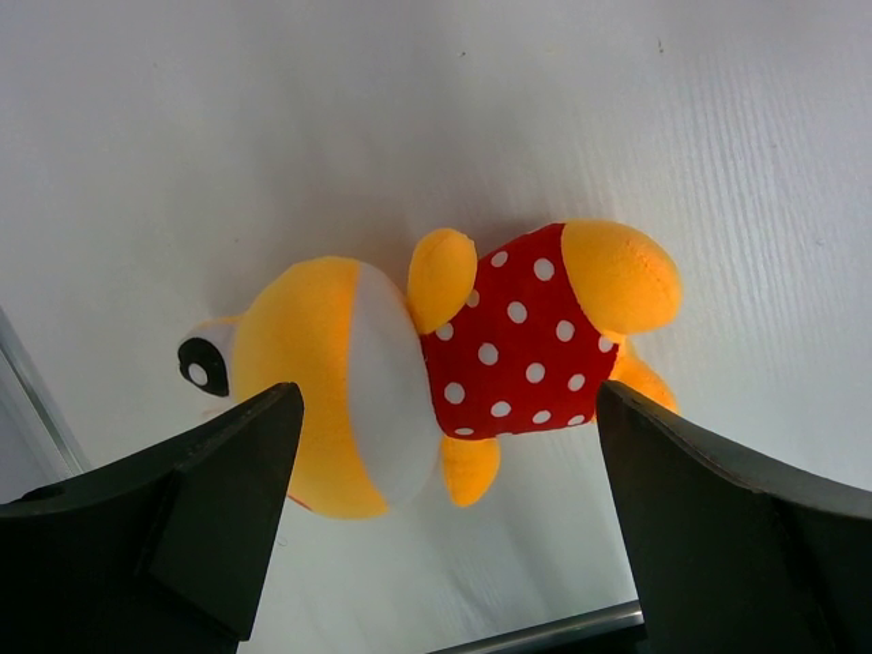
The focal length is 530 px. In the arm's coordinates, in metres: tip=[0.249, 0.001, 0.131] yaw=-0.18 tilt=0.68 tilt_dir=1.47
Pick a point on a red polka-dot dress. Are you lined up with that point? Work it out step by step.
Red polka-dot dress: at (519, 364)
Going straight down, the gripper lands at: (456, 352)
Gap right in the image ≈ 0.024 m
Gap up in the image ≈ -0.005 m
Image right, in the arm's axes = (cos(yaw), sin(yaw)) = (cos(-0.18), sin(-0.18)) = (0.984, -0.179)
Image up, in the arm's axes = (-sin(yaw), cos(yaw)) = (0.179, 0.984)
Move = gap right × image right + gap up × image up = 0.024 × (0.984, -0.179) + (-0.005) × (0.179, 0.984) = (0.023, -0.009) m
Goal = tip + move = (0.249, 0.001) + (0.023, -0.009) = (0.272, -0.008) m
Length of the move = √(0.023² + (-0.009)²) = 0.025 m
Lined up (within 0.02 m)? 0.025 ≥ 0.02, so no
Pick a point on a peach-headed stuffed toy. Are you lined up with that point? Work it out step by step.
Peach-headed stuffed toy: at (497, 346)
Going straight down, the gripper lands at: (456, 352)
Gap right in the image ≈ 0.016 m
Gap up in the image ≈ 0.003 m
Image right, in the arm's axes = (cos(yaw), sin(yaw)) = (cos(-0.18), sin(-0.18)) = (0.984, -0.179)
Image up, in the arm's axes = (-sin(yaw), cos(yaw)) = (0.179, 0.984)
Move = gap right × image right + gap up × image up = 0.016 × (0.984, -0.179) + 0.003 × (0.179, 0.984) = (0.016, 0.000) m
Goal = tip + move = (0.249, 0.001) + (0.016, 0.000) = (0.265, 0.001) m
Length of the move = √(0.016² + 0.000²) = 0.016 m
Lined up (within 0.02 m)? 0.016 < 0.02, so yes
